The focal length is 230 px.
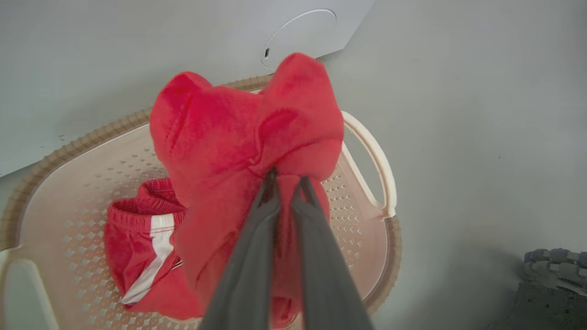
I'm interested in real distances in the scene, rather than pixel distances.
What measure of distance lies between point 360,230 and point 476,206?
27.9cm

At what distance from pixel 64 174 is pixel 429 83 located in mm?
554

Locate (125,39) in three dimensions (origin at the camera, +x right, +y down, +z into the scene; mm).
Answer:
(-140, -102, 184)

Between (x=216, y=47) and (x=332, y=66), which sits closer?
(x=216, y=47)

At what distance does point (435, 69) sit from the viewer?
448mm

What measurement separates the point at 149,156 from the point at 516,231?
60.8cm

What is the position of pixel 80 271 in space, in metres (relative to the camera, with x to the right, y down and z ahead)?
(-0.187, 0.099, 0.192)

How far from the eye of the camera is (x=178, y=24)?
19.3cm

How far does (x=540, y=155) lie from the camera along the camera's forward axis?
439 millimetres

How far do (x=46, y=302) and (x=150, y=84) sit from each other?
0.214m

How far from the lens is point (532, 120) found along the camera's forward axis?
1.484 ft

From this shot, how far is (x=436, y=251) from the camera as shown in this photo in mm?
375

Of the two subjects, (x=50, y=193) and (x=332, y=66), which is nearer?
(x=50, y=193)

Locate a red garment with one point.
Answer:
[238, 133]

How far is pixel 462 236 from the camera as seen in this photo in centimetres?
38.7

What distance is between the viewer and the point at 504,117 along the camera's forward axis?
0.444 meters

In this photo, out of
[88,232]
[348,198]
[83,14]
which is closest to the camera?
[83,14]

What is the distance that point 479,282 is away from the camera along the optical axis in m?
0.376
